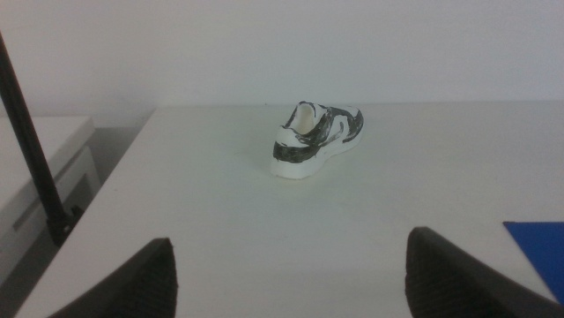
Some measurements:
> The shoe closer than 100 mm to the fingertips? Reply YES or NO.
NO
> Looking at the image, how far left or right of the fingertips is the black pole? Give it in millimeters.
260 to the left
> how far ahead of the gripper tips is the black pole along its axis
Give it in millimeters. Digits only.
292
